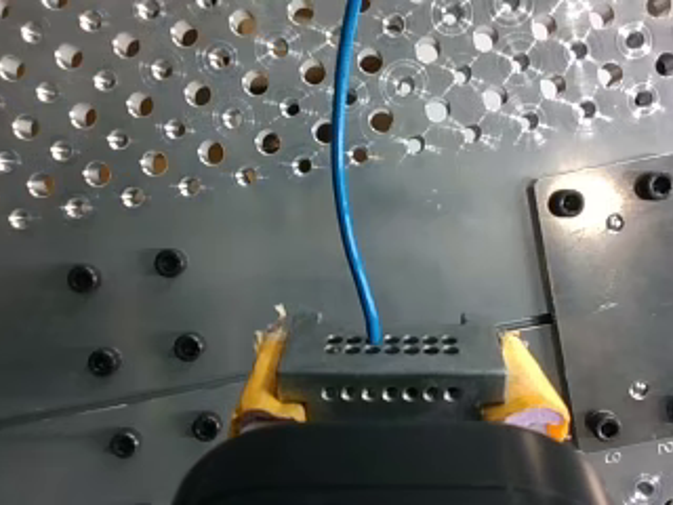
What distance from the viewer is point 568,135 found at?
218mm

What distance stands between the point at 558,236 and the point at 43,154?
180mm

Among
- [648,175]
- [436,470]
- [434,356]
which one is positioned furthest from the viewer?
[648,175]

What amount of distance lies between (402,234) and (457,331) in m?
0.10

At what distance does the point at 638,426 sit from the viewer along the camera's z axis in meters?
0.22

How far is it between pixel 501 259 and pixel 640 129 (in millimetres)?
66

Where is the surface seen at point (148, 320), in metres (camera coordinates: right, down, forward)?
(-0.067, 0.024, 0.231)

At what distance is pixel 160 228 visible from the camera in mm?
228

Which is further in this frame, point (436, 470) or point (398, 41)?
point (398, 41)

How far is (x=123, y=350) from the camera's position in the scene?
232mm

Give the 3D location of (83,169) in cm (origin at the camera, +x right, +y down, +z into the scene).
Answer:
(-8.7, -2.9, 22.8)

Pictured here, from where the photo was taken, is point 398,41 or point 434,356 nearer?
point 434,356

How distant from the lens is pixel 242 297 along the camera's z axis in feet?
0.75

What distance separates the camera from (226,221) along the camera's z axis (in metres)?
0.23

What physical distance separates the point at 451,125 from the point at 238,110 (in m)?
0.07

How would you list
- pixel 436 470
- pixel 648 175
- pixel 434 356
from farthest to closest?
pixel 648 175 → pixel 434 356 → pixel 436 470

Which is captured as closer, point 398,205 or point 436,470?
point 436,470

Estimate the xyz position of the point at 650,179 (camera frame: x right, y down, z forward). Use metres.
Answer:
(0.106, -0.025, 0.209)

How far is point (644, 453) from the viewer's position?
0.23 meters

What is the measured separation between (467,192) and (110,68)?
130mm

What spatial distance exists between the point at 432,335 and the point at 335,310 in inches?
3.99

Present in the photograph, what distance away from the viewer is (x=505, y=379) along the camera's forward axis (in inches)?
4.56

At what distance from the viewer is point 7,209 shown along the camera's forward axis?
23.0 centimetres
